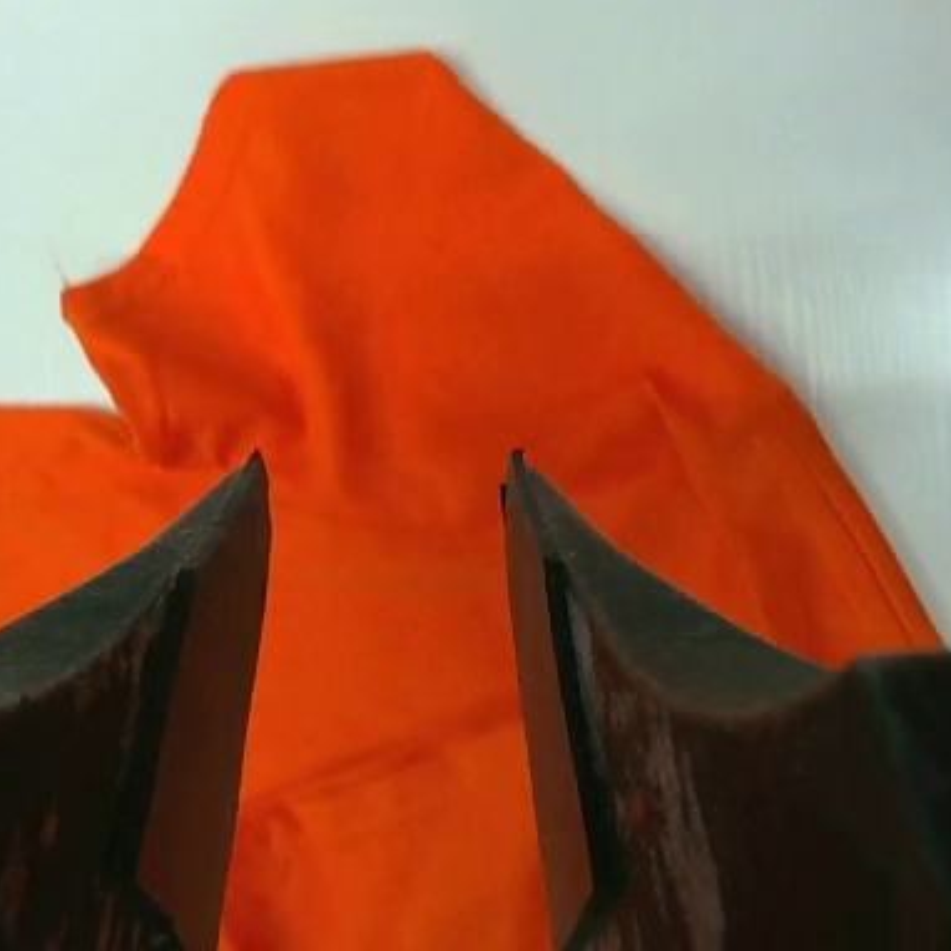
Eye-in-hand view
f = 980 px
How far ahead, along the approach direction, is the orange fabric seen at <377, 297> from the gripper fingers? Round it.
13 centimetres
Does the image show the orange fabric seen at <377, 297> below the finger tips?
no
